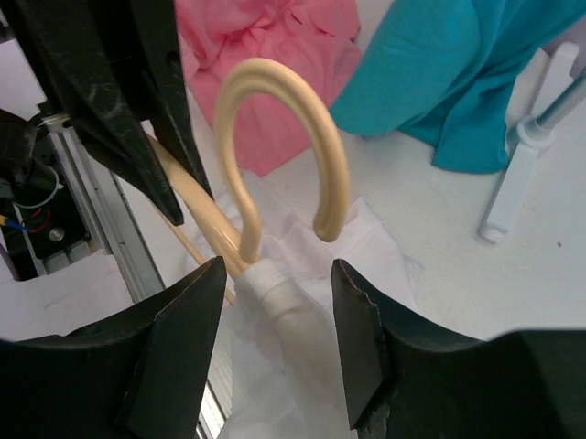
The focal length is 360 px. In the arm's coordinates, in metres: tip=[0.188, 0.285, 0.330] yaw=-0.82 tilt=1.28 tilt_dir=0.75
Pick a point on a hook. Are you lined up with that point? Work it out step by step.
Hook: at (329, 157)
Going straight down, the gripper lands at: (278, 268)
Offset right in the image ~ 0.015 m
Offset up in the image ~ 0.010 m
Image right, in the arm's axes = (cos(yaw), sin(yaw)) = (cos(-0.82), sin(-0.82)) = (0.682, -0.731)
Image up, in the arm's axes = (-sin(yaw), cos(yaw)) = (0.731, 0.682)
Move = offset right * image right + offset up * image up = 0.015 * (0.682, -0.731) + 0.010 * (0.731, 0.682) = (0.018, -0.004) m
New position = tip + move = (0.188, 0.285) + (0.018, -0.004) = (0.206, 0.281) m
Distance to move = sqrt(0.018**2 + (-0.004)**2) = 0.018 m
Lined up (within 0.02 m)? 0.018 < 0.02, so yes
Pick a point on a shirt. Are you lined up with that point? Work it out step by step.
Shirt: at (371, 238)
Going straight down, the gripper lands at: (278, 268)
Offset right in the image ~ 0.101 m
Offset up in the image ~ 0.111 m
Image right, in the arm's axes = (cos(yaw), sin(yaw)) = (cos(-0.82), sin(-0.82)) = (0.682, -0.731)
Image up, in the arm's axes = (-sin(yaw), cos(yaw)) = (0.731, 0.682)
Move = offset right * image right + offset up * image up = 0.101 * (0.682, -0.731) + 0.111 * (0.731, 0.682) = (0.150, 0.002) m
New position = tip + move = (0.188, 0.285) + (0.150, 0.002) = (0.338, 0.287) m
Distance to move = sqrt(0.150**2 + 0.002**2) = 0.150 m
Lined up (within 0.02 m)? 0.150 >= 0.02, so no
